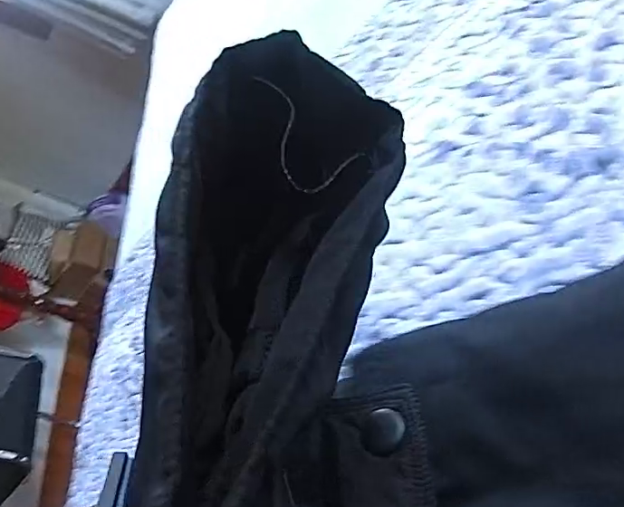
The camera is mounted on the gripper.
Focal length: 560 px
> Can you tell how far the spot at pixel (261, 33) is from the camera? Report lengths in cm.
The depth is 92.7 cm.
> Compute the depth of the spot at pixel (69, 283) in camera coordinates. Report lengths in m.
I'd say 2.507 m.
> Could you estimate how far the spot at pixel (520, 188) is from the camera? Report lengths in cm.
Somewhere near 35.8 cm.
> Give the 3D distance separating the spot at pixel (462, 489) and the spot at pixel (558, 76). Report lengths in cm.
My estimate is 28.5 cm.
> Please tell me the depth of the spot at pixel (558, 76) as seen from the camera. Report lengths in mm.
Approximately 360 mm.
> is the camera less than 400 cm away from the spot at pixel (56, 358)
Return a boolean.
true
